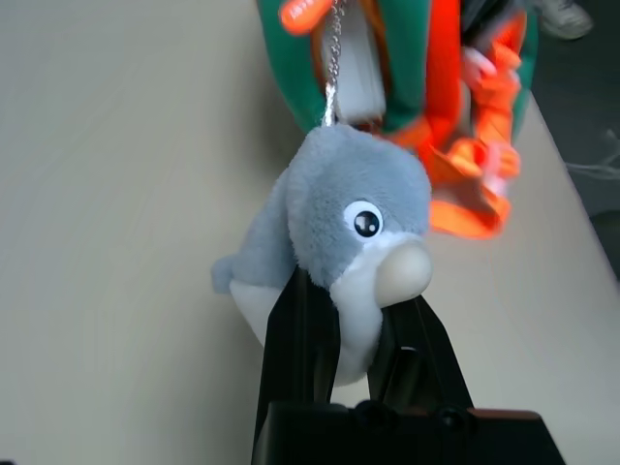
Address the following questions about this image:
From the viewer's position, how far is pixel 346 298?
0.321ft

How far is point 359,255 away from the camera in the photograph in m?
0.10

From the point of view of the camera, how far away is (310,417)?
60mm

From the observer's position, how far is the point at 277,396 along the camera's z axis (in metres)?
0.08

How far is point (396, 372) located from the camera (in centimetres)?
9.5

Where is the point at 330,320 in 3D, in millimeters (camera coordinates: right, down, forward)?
(5, 21, 95)

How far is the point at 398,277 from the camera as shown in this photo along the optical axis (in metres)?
0.10

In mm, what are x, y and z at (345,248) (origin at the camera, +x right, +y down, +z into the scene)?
(9, 3, 98)

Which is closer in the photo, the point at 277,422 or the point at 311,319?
the point at 277,422

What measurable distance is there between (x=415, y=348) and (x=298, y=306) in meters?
0.03

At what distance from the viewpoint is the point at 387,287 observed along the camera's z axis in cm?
9.6

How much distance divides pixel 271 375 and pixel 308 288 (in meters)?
0.03

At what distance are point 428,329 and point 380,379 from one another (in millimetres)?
18

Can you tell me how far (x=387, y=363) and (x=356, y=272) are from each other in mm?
24

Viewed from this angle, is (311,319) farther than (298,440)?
Yes

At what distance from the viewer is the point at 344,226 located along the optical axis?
0.324 feet
